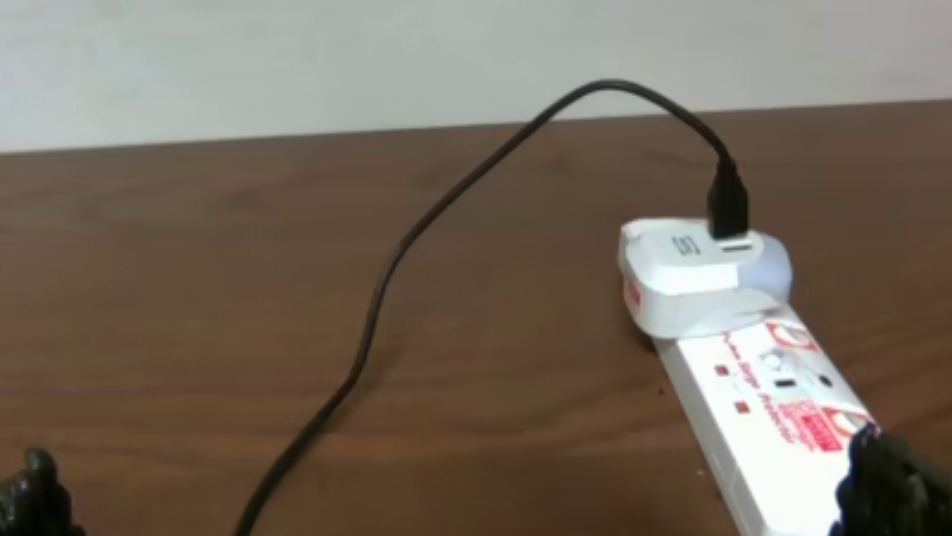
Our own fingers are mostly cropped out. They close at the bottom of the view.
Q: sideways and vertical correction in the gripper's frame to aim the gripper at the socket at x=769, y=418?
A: 5.0 in right; 4.4 in down
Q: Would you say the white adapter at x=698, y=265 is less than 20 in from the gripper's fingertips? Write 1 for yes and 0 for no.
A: 1
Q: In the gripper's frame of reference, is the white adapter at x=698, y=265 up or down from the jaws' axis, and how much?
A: 2.8 in down
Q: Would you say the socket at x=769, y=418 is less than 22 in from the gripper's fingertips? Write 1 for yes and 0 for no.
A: 1
